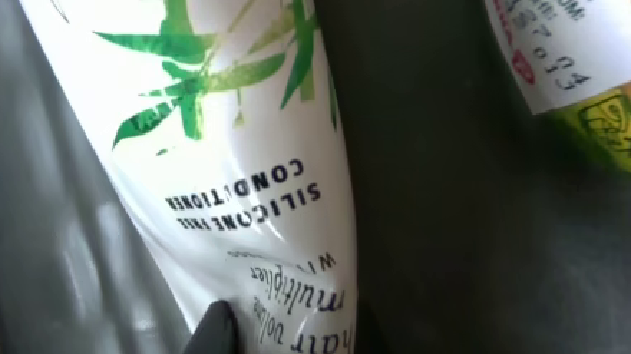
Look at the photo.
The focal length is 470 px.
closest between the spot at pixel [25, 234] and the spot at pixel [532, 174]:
the spot at pixel [532, 174]
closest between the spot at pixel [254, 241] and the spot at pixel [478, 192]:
the spot at pixel [254, 241]
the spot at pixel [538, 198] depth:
10 cm
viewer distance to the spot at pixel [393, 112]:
10 cm
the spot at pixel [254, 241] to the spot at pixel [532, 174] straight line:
6 cm
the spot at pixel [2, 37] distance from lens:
11 cm
